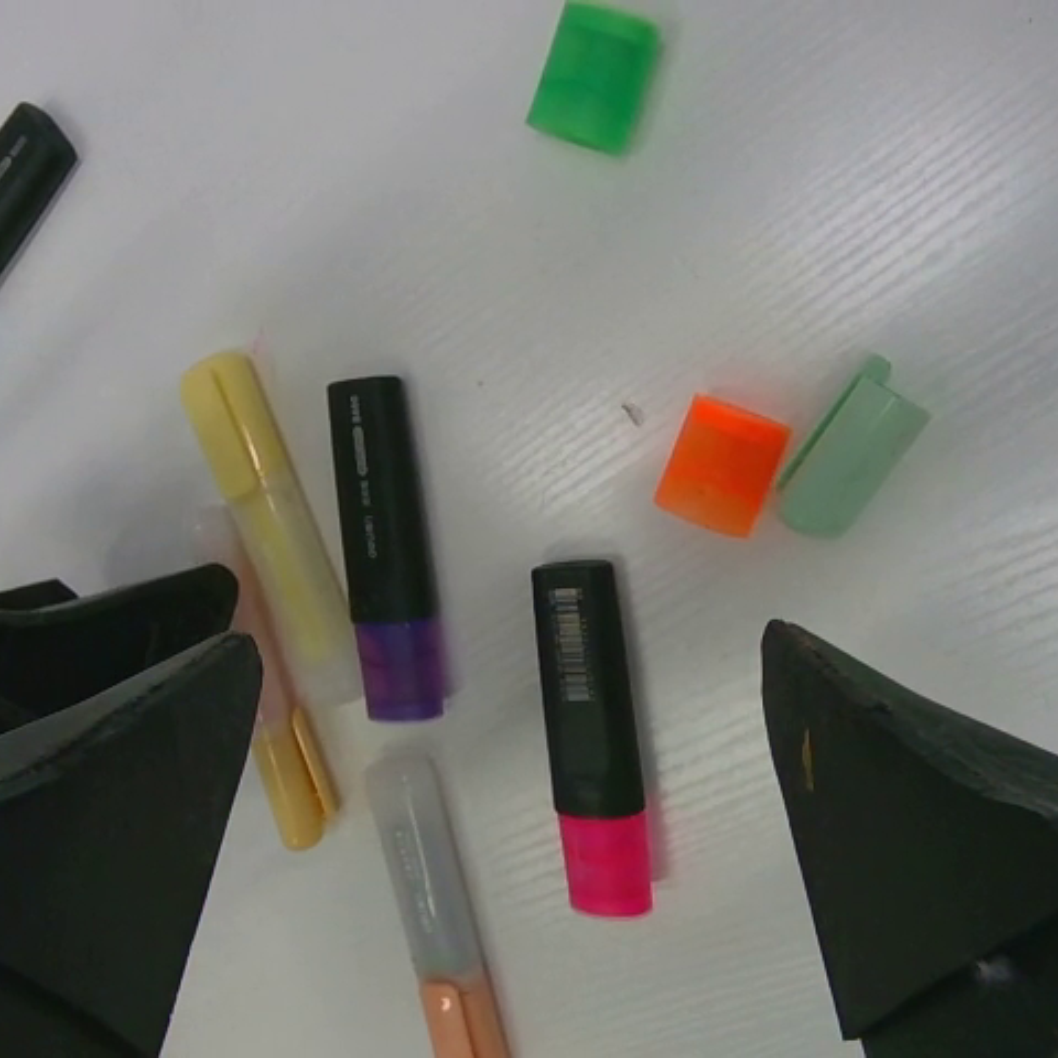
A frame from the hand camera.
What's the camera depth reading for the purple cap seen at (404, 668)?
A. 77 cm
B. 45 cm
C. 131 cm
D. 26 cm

D

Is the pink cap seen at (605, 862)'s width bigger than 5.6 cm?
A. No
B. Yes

A

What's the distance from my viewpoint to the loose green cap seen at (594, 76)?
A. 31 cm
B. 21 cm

B

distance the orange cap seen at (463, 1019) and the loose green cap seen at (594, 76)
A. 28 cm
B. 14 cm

A

